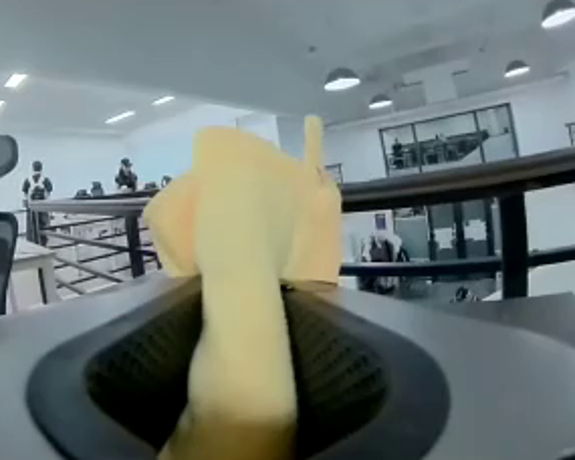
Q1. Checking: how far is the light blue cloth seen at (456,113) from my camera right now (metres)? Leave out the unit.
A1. can't see any light blue cloth

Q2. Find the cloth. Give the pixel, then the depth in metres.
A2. (235,285), 0.11m

